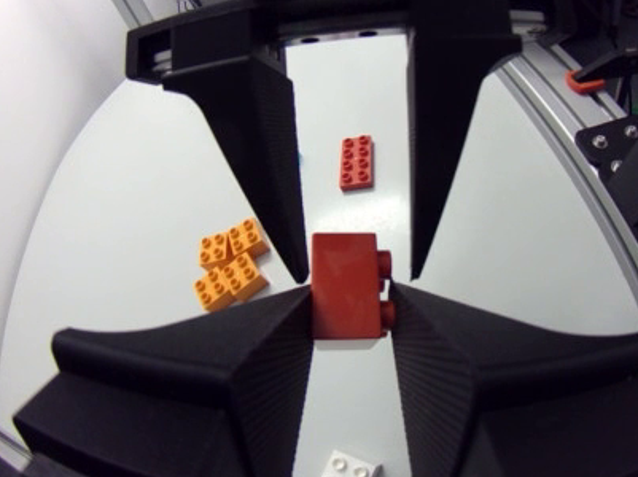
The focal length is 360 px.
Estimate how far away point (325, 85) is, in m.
0.473
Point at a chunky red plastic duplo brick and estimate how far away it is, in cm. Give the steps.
Location: (344, 269)
Edge pixels: (352, 232), (352, 339)
Span in the image = 339 - 232 = 107 px
Actual span: about 3.6 cm
Distance = focal length * actual span / span in the image = 360 * 3.6 / 107 = 12.1 cm
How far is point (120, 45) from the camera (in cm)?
96.8
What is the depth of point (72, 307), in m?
0.367
